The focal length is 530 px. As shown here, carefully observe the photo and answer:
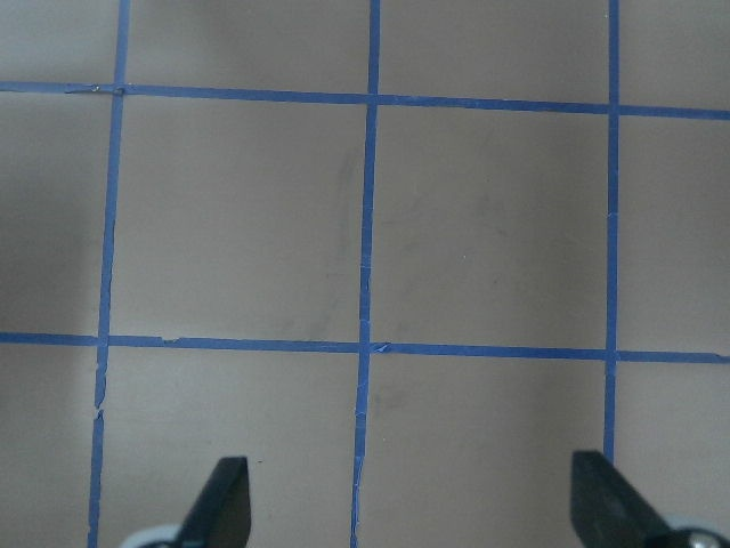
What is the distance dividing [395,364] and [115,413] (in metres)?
0.26

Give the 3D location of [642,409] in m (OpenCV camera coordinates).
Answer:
(0.263, 0.128, 0.504)

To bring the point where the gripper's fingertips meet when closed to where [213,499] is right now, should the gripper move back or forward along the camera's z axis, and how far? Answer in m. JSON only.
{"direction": "back", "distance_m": 0.039}

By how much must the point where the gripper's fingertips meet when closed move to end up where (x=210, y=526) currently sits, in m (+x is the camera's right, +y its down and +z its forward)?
(-0.045, -0.005, -0.049)

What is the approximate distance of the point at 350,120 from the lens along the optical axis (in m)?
0.51

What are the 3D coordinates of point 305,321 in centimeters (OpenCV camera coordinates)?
(-5.8, 4.3, 49.9)

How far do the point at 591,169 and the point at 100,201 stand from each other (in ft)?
1.53

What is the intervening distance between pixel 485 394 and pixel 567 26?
0.36 metres

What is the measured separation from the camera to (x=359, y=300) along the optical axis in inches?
19.71

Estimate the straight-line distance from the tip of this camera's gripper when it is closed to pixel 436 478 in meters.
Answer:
0.37

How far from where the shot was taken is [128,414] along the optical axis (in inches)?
19.33

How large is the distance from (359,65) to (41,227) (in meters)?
0.34

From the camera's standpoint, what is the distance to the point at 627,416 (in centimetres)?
50.4

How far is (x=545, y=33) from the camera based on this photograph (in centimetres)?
51.3

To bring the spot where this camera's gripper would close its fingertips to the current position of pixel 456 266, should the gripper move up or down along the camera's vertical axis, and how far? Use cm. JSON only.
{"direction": "up", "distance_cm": 6.6}

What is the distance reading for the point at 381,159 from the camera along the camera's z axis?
0.51 metres

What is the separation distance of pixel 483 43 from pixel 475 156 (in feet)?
0.36

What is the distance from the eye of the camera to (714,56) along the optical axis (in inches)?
20.35

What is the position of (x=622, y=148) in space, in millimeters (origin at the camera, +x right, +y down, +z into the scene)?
(247, -122, 512)

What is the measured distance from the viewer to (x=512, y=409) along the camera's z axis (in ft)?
1.64

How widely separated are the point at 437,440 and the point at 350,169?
0.27m

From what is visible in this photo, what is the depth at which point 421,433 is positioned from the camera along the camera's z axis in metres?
0.50
